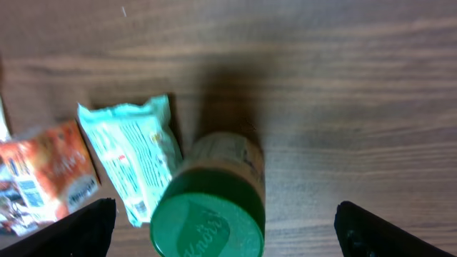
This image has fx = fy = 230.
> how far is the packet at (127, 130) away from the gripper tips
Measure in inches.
roughly 4.5 inches
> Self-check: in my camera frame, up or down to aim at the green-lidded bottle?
Down in the wrist-cam view.
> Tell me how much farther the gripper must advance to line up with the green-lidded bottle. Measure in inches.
The green-lidded bottle is 0.6 inches ahead.
